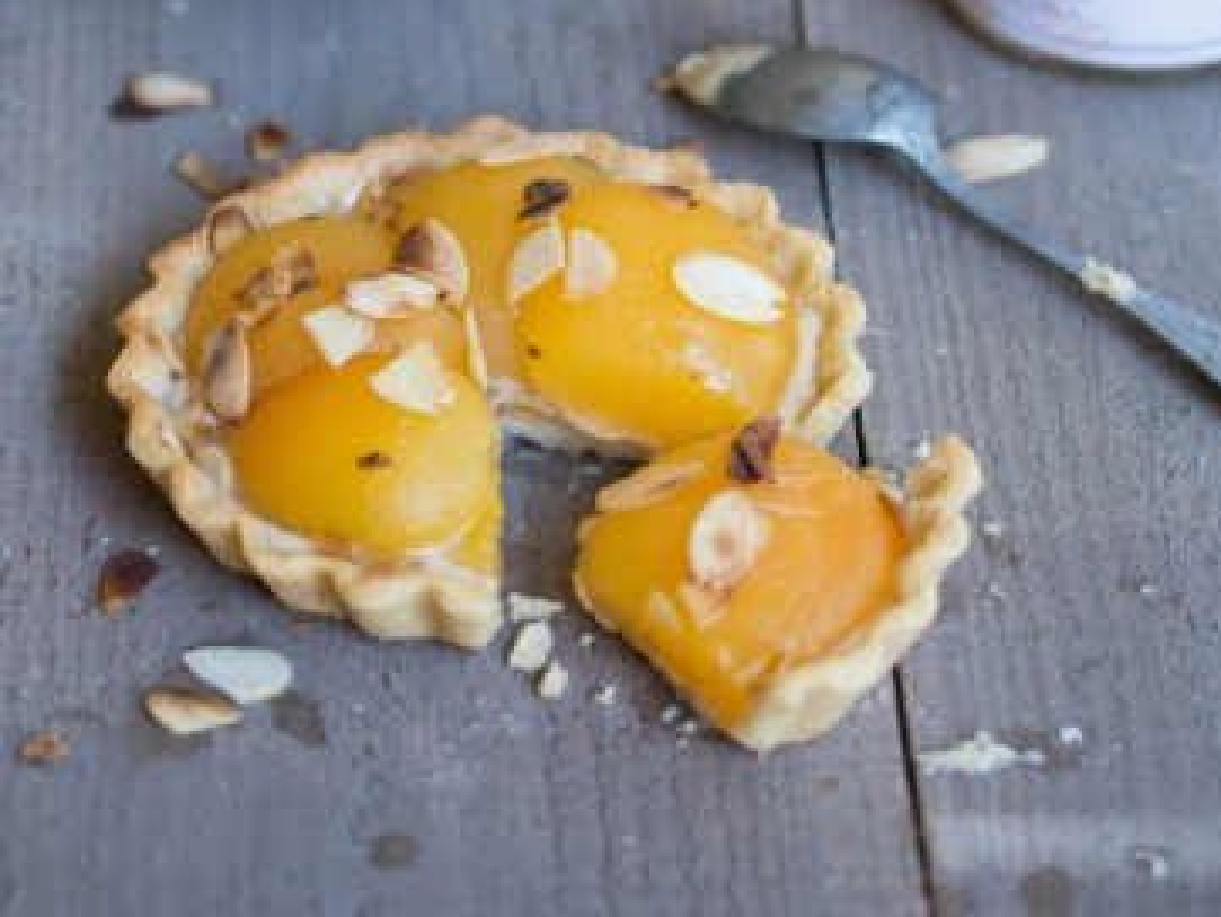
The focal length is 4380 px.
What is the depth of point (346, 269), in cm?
61.0
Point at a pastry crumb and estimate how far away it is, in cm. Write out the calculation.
Pixel: (979, 756)
Edge pixels: (921, 759), (1043, 756)
Apparent size = √((1043 − 921)² + (759 − 756)²) = 122 px
Real size ≈ 1.6 cm
Depth = focal length × real size / apparent size = 4380 × 1.6 / 122 = 57.4 cm
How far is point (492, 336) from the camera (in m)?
0.605
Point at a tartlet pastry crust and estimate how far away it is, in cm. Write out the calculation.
Pixel: (380, 197)
Edge pixels: (130, 448), (820, 238)
Apparent size = √((820 − 130)² + (448 − 238)²) = 721 px
Real size ≈ 9.9 cm
Depth = focal length × real size / apparent size = 4380 × 9.9 / 721 = 60.1 cm
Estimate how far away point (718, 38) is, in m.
0.694
